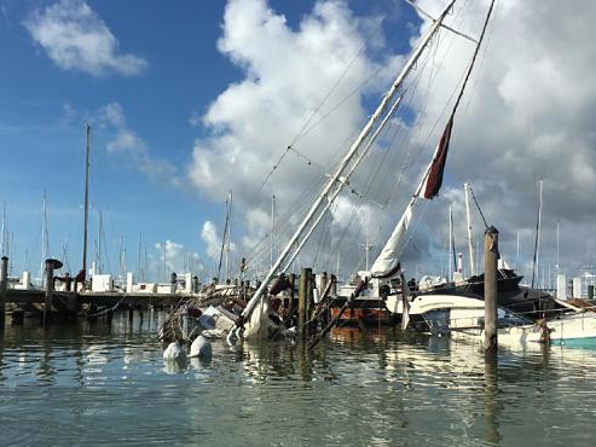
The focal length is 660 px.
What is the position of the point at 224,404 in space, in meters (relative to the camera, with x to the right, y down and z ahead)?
(-1.93, 4.74, 17.31)

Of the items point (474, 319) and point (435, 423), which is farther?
point (474, 319)

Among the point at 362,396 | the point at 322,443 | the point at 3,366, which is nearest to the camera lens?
the point at 322,443

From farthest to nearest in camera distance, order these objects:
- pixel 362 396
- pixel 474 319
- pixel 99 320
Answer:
pixel 99 320 → pixel 474 319 → pixel 362 396

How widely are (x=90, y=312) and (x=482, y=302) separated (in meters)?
34.1

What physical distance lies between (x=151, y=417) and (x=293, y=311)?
28616mm

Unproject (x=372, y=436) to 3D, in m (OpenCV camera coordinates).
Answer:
(1.58, 4.49, 13.85)

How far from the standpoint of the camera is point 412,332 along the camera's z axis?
147ft

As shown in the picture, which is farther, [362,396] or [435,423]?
[362,396]

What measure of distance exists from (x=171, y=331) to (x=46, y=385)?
1674 cm

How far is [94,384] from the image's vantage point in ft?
66.4

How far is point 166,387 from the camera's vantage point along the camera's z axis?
19908 mm

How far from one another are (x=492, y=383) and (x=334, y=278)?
17.4 metres

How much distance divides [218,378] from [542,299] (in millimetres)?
26510

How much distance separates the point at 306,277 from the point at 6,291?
74.6 feet

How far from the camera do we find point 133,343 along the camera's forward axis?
35953 millimetres

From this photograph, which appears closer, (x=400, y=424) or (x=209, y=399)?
(x=400, y=424)

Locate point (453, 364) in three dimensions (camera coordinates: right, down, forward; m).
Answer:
(6.34, 5.73, 26.69)

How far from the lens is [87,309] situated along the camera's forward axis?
58.9 metres

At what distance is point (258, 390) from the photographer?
64.4 feet

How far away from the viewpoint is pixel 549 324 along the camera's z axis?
35060mm

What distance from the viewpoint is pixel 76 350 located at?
31126 millimetres

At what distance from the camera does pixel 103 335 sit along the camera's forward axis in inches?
1657
